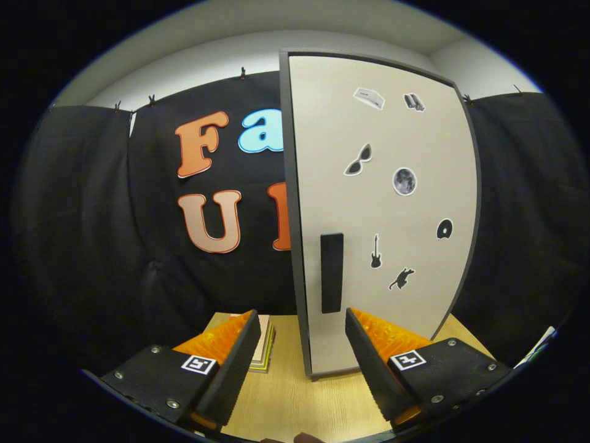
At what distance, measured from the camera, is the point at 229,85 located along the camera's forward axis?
0.67 meters

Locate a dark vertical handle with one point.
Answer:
(332, 272)

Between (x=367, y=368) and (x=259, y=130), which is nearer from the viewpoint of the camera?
(x=367, y=368)

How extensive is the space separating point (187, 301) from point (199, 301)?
0.225 feet

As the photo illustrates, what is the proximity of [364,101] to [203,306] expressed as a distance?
109.8cm

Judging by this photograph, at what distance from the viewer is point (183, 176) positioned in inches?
29.41

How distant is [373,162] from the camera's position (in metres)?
0.26

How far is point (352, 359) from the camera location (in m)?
0.36

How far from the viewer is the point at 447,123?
0.777ft

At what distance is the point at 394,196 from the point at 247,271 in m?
0.72

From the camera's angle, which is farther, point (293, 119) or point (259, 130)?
point (259, 130)

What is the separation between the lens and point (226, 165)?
73.3cm

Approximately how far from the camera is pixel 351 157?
0.26 m

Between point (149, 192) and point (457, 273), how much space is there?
3.740 ft

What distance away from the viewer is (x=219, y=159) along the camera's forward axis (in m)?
0.73

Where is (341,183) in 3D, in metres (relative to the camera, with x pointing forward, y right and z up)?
(0.263, 0.062, 0.060)

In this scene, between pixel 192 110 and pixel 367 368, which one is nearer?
pixel 367 368

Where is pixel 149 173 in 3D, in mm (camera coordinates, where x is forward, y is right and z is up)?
(731, -678, 266)

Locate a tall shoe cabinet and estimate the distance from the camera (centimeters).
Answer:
[385,203], 27.0 centimeters

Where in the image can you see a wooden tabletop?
(299,400)
